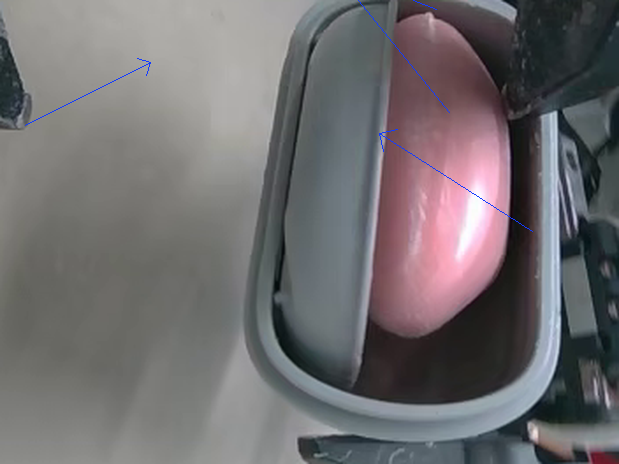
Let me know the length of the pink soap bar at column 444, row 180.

1.6 inches

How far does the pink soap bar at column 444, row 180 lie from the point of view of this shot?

3.5 inches

